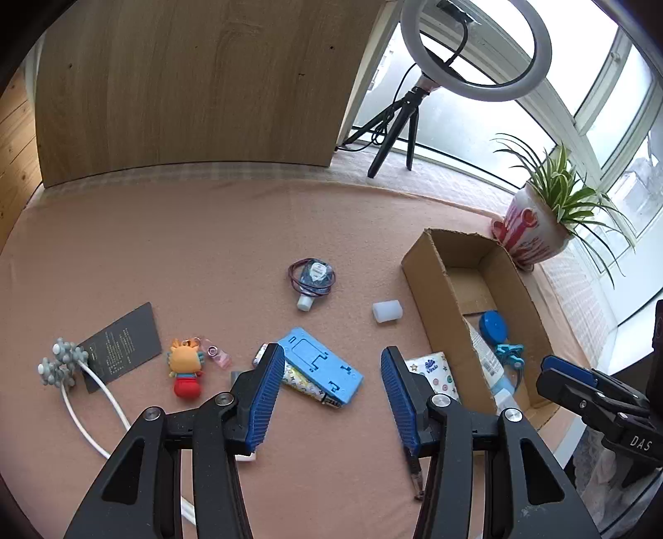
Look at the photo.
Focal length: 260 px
(1) Held up as a printed transparency and seen from its printed side, which side of the black card seen at (129, 341) would the blue clip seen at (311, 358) be on, left or right?
Solution: right
(2) Hooking the toy and towing it rightward across the picture would take it which way, toward the centre or away from the centre?
Solution: toward the centre
(3) If the toy and the blue clip swapped places, would the toy end up farther right in the picture?
Solution: yes
(4) To fix the centring error on the black card seen at (129, 341), should the camera be rotated right or left?
Solution: left
